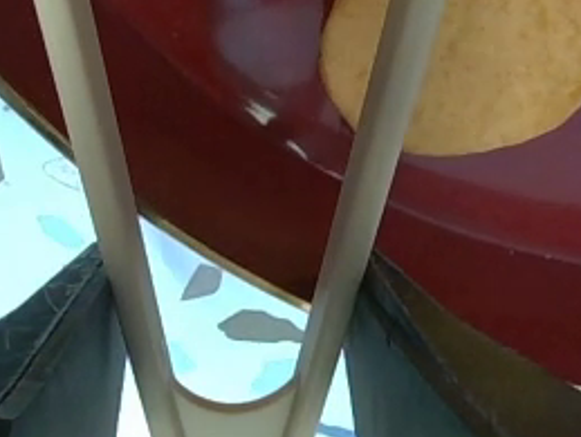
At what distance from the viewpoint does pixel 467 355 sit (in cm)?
9.8

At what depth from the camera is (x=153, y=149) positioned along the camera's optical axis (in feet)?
0.460

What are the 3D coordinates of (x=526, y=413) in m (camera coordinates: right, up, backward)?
(0.021, -0.017, -0.082)

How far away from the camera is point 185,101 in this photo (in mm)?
146

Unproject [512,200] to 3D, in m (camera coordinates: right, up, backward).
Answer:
(0.041, 0.004, -0.166)

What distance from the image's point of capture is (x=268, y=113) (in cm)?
15.3

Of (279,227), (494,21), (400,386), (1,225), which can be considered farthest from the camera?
(1,225)

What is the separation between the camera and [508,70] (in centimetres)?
13.8

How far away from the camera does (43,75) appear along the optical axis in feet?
0.412

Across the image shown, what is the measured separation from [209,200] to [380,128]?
0.130 ft

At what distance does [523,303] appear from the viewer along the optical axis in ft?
0.562

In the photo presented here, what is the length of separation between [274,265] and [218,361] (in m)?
0.070

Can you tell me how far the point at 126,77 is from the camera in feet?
0.454

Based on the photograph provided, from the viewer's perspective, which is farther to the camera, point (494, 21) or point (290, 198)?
point (290, 198)

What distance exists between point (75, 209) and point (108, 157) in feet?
0.214

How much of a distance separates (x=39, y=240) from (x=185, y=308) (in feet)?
0.119

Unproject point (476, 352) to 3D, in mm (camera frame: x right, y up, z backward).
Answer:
(20, -14, -99)

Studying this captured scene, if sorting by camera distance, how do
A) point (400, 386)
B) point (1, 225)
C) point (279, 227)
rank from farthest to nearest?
point (1, 225)
point (279, 227)
point (400, 386)

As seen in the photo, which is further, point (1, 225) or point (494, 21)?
point (1, 225)

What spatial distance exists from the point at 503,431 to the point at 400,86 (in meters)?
0.052

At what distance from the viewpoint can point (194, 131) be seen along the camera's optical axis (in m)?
0.146
